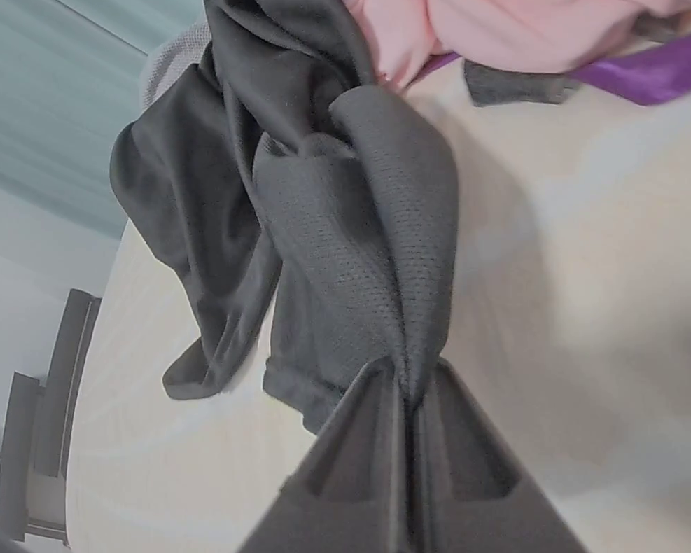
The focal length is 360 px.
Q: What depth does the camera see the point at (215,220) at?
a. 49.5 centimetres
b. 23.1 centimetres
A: b
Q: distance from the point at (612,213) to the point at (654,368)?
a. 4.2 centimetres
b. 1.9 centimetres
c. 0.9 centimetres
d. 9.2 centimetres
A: a
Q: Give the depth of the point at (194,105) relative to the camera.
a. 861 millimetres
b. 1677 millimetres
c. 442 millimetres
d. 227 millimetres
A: d
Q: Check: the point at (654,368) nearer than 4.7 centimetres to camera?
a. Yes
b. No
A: b
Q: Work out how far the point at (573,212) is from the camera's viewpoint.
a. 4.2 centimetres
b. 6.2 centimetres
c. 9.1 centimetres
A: c
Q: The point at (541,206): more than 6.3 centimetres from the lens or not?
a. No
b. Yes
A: b
